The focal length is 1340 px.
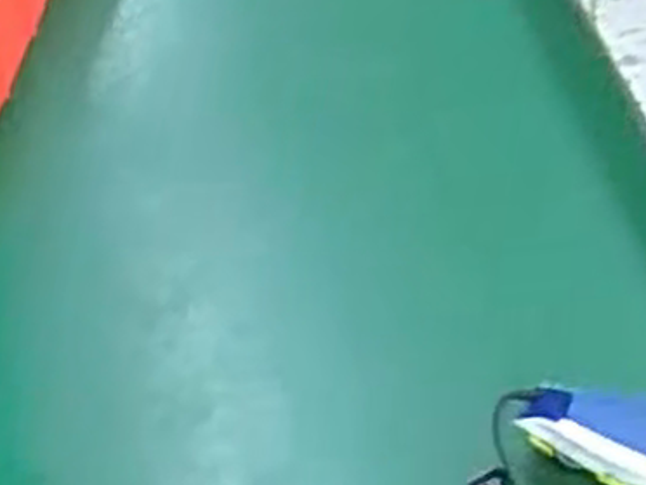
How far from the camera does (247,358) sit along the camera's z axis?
0.68 meters

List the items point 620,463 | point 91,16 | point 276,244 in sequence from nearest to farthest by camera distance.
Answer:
point 620,463, point 276,244, point 91,16

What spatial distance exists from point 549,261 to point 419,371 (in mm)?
112

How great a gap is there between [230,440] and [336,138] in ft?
0.81

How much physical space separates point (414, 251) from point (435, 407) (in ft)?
0.44

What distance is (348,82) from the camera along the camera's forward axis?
2.828ft

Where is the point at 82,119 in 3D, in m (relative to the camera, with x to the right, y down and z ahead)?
(-0.150, -0.077, 0.828)

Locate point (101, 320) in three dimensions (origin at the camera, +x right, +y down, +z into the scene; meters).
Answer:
(-0.115, 0.041, 0.692)

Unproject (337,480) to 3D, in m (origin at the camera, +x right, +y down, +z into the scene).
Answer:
(0.007, 0.110, 0.628)

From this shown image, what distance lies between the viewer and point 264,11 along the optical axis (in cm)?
88.4

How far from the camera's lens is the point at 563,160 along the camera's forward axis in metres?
0.80

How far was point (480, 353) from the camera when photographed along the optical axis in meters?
0.67

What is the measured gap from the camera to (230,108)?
835 mm

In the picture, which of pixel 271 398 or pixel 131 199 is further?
pixel 131 199

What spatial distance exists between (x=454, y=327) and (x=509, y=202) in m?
0.12

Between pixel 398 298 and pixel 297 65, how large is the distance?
8.13 inches

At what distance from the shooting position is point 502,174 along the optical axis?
808mm

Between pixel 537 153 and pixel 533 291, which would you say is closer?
pixel 533 291

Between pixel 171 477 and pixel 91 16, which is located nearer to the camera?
pixel 171 477

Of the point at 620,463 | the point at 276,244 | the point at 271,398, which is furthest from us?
the point at 276,244

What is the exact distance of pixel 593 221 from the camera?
74.7cm

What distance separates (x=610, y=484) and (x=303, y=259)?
9.01 inches

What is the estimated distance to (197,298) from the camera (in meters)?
0.70
